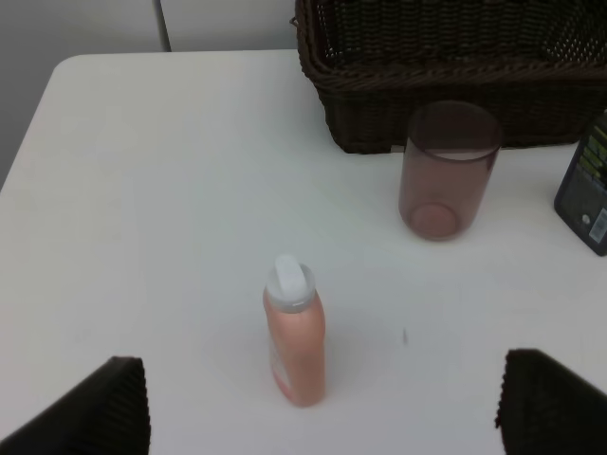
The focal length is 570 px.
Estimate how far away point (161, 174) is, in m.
0.53
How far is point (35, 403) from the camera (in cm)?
38.8
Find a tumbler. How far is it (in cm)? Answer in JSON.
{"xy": [448, 170], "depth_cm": 40.4}
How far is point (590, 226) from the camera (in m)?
0.45
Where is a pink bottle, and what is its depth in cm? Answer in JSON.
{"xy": [295, 330], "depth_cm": 31.8}
